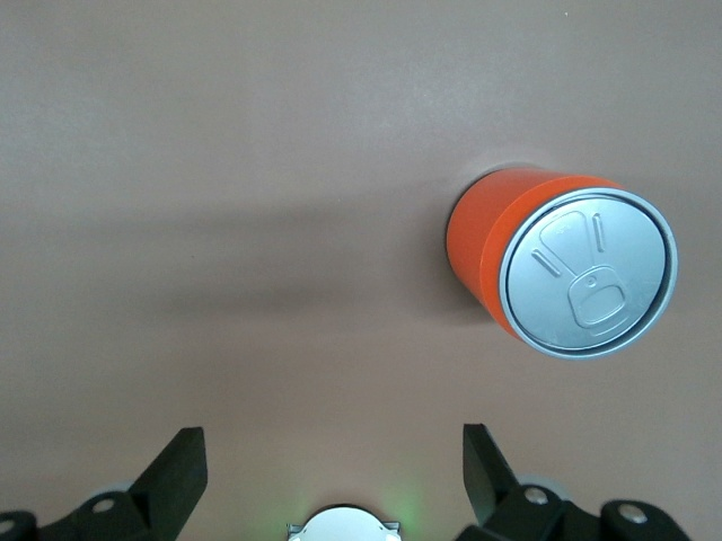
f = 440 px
<question>For my depth test, please say which of the point at (x=318, y=427) and the point at (x=437, y=43) is the farther object.</question>
<answer>the point at (x=318, y=427)</answer>
<question>Does the point at (x=355, y=41) sit beyond the 0.3 m mark from the camera? Answer yes or no.</question>
<answer>yes</answer>
<question>camera to the point at (x=672, y=506) distance pls
A rough figure will do.</question>
<answer>0.72 m</answer>
<question>how far apart the point at (x=355, y=41) and the point at (x=318, y=427)
A rough figure will do.</question>
<answer>0.55 m</answer>
<question>So how far away from us is the point at (x=612, y=239) in this picture? A rough figure will do.</question>
<answer>0.39 m</answer>
